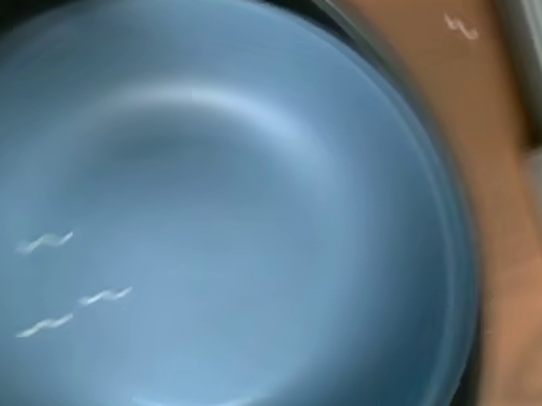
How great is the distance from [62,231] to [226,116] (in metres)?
0.09

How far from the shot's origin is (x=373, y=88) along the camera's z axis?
0.27 m

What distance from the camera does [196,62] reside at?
0.899 ft

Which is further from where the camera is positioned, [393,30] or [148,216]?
[393,30]

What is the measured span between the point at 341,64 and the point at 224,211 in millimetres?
83

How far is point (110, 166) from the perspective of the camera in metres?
0.26

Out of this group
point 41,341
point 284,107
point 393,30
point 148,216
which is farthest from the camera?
point 393,30

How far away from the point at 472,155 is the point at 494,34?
7.3 centimetres

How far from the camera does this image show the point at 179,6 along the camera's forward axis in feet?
0.85

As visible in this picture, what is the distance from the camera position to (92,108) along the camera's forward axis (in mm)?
261

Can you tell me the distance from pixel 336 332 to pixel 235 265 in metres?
0.06

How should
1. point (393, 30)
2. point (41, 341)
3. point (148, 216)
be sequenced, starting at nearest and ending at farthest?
point (41, 341) < point (148, 216) < point (393, 30)

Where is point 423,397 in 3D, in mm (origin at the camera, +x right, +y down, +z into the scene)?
(67, 86, 257)

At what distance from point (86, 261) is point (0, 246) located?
3.2 centimetres

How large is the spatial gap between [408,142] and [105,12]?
0.471 ft

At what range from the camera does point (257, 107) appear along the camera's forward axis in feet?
0.93

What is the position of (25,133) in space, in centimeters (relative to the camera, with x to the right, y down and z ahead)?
(-9.7, -2.7, 25.1)

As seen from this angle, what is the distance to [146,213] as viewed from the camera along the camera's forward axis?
265mm

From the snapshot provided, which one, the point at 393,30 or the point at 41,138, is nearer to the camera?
the point at 41,138

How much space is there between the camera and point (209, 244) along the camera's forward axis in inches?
10.78

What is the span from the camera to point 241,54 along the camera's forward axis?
10.73 inches

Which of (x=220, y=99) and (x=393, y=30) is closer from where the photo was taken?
(x=220, y=99)

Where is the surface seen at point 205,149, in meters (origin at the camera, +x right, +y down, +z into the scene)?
(-0.029, -0.023, 0.278)
